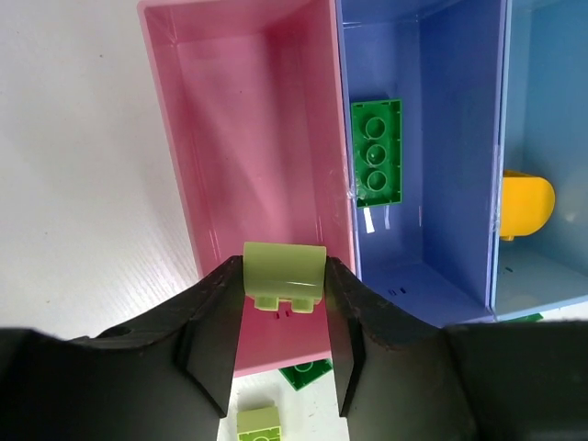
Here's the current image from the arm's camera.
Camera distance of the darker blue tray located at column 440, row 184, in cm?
22.0 cm from the camera.

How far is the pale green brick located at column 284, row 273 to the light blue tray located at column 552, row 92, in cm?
I get 20.1 cm.

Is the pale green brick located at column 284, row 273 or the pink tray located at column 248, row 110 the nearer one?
The pale green brick is the nearer one.

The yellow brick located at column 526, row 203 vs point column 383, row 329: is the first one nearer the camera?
no

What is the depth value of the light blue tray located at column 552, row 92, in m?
The light blue tray located at column 552, row 92 sits about 0.214 m away.

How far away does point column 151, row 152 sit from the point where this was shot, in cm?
I'd estimate 21.0 cm.

